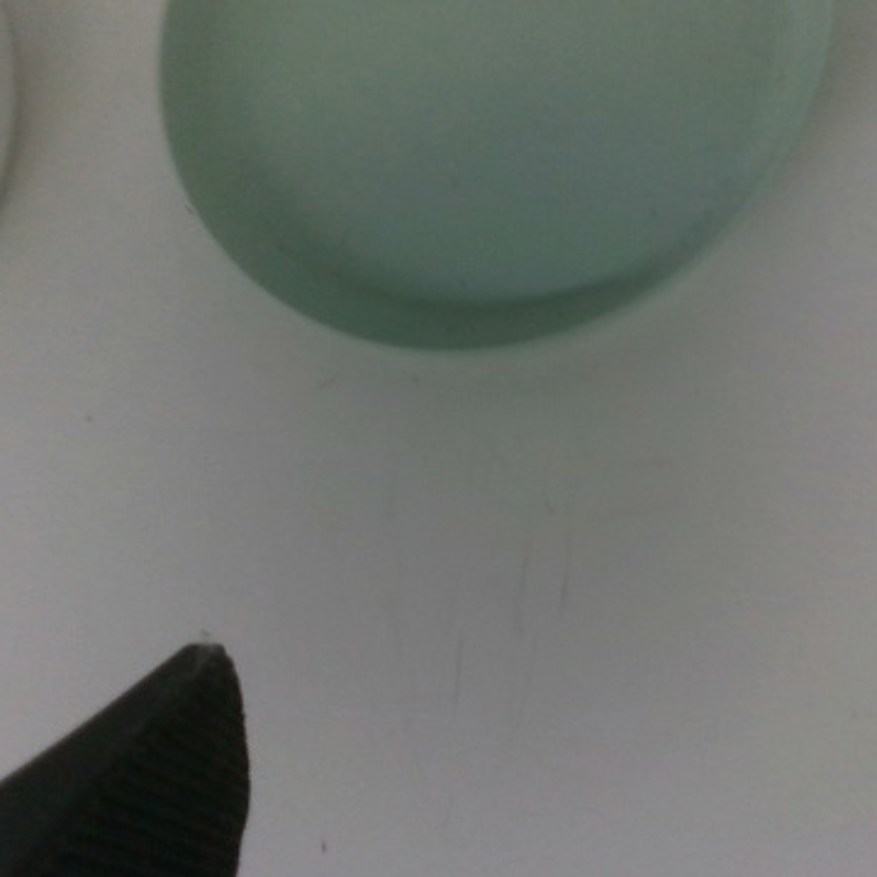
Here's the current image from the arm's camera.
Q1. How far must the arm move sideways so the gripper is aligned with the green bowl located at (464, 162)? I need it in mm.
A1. Just about 21 millimetres to the left.

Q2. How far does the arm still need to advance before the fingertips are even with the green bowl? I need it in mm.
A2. It's 210 millimetres.

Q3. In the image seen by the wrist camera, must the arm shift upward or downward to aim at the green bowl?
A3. Needs to go up.

